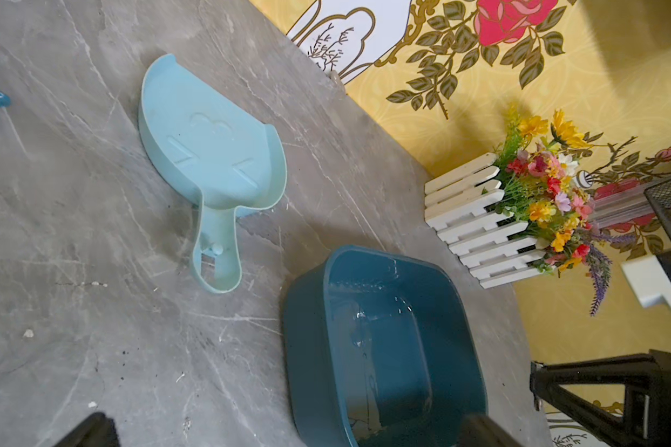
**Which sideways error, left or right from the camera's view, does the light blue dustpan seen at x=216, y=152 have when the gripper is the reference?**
left

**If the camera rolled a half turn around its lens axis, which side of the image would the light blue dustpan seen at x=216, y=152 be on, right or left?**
right

